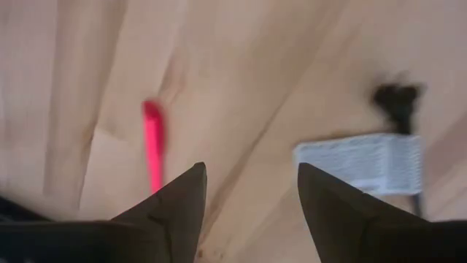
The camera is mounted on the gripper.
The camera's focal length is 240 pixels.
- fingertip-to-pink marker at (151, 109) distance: 4.9 inches
